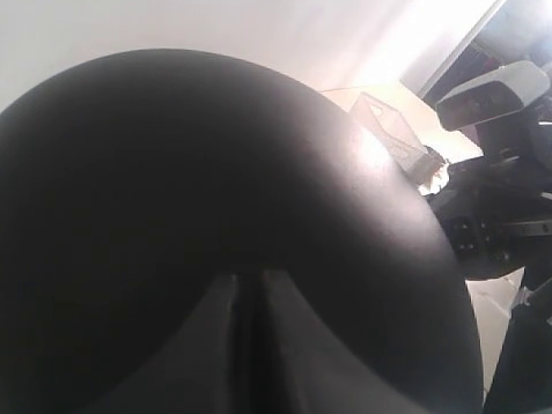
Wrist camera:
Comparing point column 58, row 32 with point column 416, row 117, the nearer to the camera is point column 58, row 32.
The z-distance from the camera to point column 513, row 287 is 4.1 ft.
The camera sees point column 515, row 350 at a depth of 4.1 ft.
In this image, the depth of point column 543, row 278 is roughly 4.4 ft.
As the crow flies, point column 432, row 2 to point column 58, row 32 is 4.3 ft.
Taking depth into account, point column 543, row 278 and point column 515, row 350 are 0.7 ft apart.
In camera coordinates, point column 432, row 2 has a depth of 5.5 ft.
